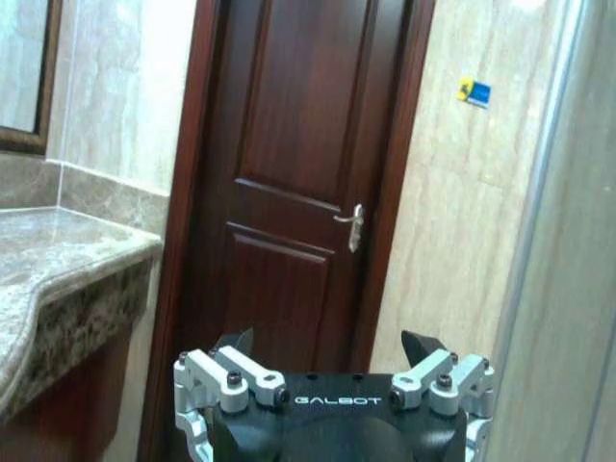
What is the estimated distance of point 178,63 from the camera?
1109 mm

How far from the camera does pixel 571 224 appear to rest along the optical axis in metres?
1.043

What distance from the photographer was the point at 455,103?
3.874 ft

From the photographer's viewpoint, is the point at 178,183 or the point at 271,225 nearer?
the point at 178,183

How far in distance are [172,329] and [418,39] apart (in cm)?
119.8

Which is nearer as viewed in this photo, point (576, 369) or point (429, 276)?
point (576, 369)

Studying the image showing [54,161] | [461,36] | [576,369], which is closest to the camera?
[576,369]

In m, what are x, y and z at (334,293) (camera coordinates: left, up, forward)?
(-0.095, -0.174, 1.273)

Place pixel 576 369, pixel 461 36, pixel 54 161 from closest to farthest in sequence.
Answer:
pixel 576 369 → pixel 54 161 → pixel 461 36

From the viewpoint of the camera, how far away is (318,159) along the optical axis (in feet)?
4.081

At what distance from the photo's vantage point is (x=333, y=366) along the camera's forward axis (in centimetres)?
127.0

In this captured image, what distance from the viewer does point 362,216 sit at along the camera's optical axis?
4.130ft

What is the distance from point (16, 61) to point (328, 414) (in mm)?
1306

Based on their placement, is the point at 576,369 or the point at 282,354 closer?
the point at 576,369

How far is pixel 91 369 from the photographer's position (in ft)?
2.914

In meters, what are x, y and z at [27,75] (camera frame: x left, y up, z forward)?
(0.878, 0.373, 0.969)

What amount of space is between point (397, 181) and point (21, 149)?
1188mm

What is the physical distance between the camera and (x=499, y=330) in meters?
1.223

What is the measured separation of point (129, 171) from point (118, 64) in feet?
0.933

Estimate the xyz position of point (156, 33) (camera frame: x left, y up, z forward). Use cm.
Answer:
(54.6, 53.8, 109.9)

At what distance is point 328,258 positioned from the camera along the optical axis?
1.264 m

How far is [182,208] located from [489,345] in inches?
48.67

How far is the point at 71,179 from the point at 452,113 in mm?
1385
